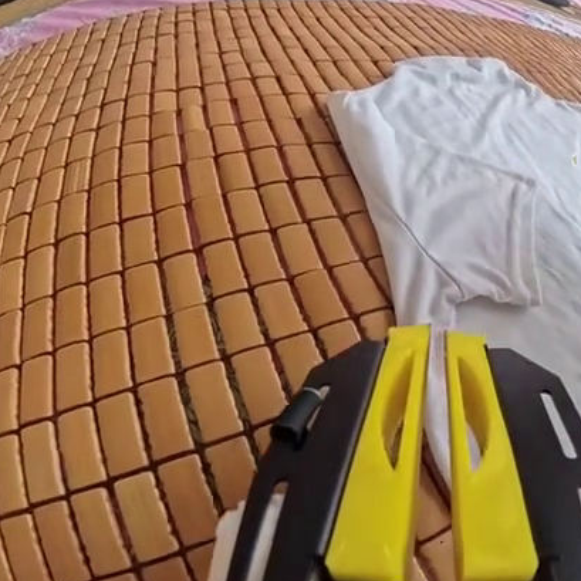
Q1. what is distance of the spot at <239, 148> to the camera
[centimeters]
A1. 31.1 centimeters

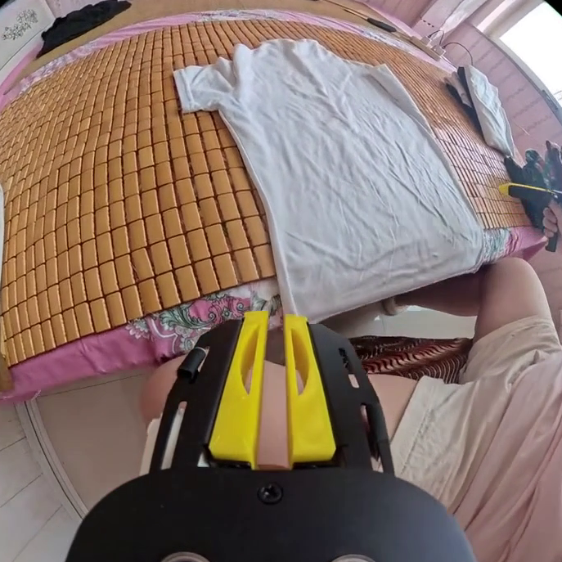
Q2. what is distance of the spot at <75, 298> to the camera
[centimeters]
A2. 22.3 centimeters

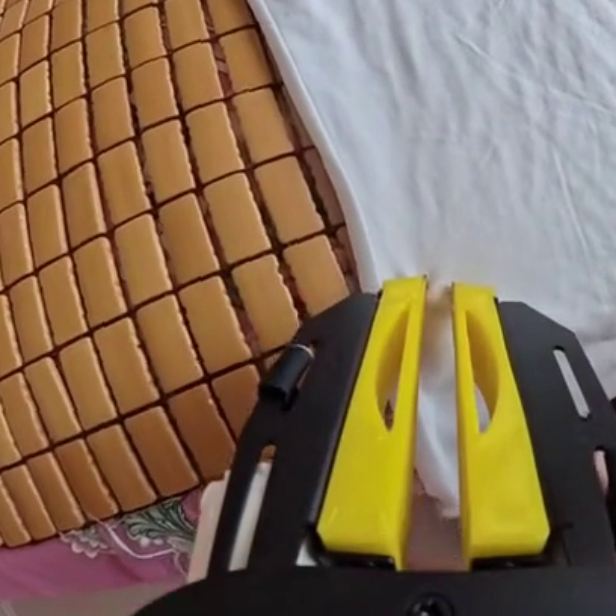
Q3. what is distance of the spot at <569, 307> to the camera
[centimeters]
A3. 17.2 centimeters

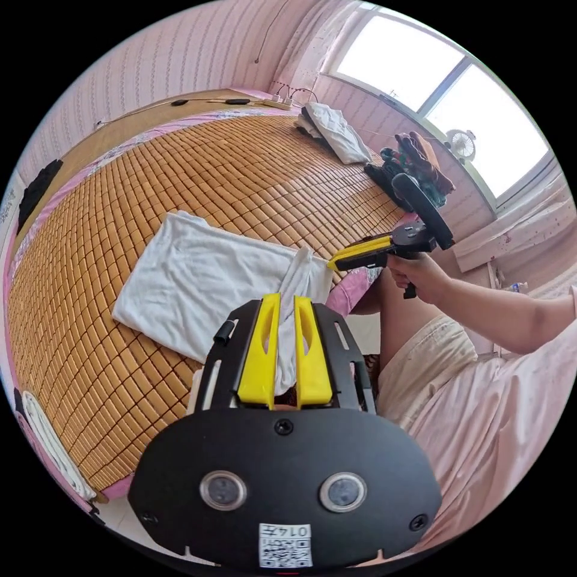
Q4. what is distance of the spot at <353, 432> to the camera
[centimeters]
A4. 4.3 centimeters

